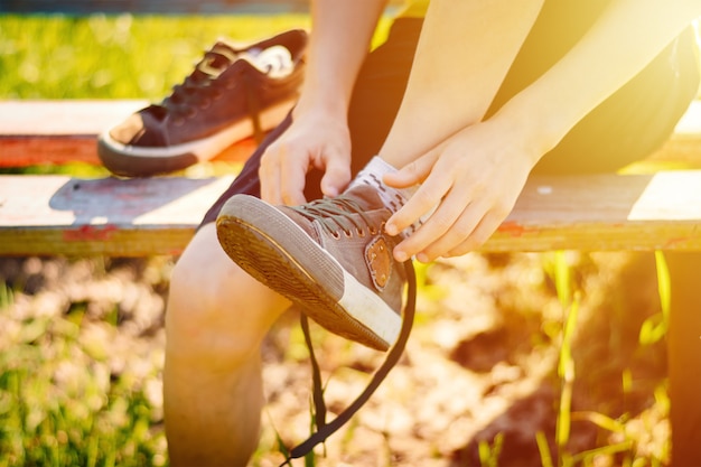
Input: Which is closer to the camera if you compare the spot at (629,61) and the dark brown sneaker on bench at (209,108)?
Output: The spot at (629,61)
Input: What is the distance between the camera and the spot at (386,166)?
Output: About 88.9 cm
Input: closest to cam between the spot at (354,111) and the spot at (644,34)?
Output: The spot at (644,34)
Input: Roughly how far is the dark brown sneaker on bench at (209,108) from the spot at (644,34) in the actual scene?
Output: About 45.2 cm
